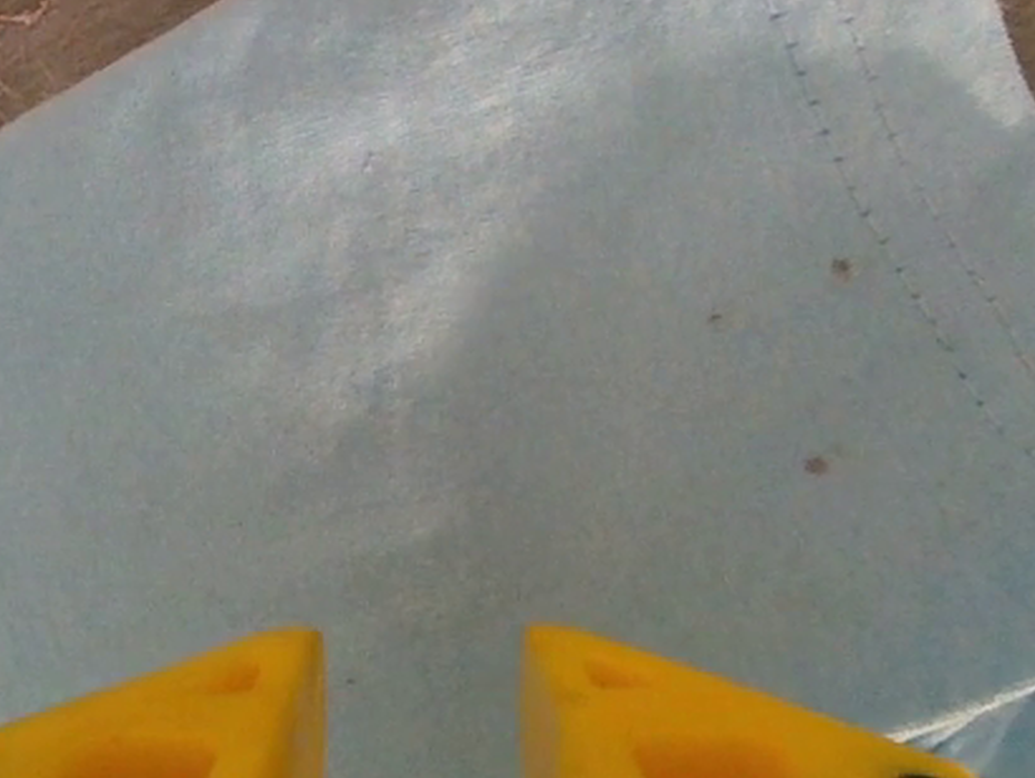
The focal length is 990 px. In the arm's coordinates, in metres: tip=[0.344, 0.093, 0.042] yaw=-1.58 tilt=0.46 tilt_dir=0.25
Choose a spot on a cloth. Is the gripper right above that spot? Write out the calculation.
Cloth: pixel (607, 251)
Going straight down, the gripper lands at: (449, 590)
Gap right in the image ≈ 0.019 m
Gap up in the image ≈ 0.040 m
Image right, in the arm's axes = (cos(yaw), sin(yaw)) = (cos(-1.58), sin(-1.58)) = (-0.009, -1.000)
Image up, in the arm's axes = (-sin(yaw), cos(yaw)) = (1.000, -0.009)
Move = gap right * image right + gap up * image up = 0.019 * (-0.009, -1.000) + 0.040 * (1.000, -0.009) = (0.040, -0.019) m
New position = tip + move = (0.344, 0.093) + (0.040, -0.019) = (0.384, 0.074) m
Distance to move = sqrt(0.040^2 + (-0.019)^2) = 0.044 m
Lined up (within 0.02 m)? 0.044 >= 0.02, so no
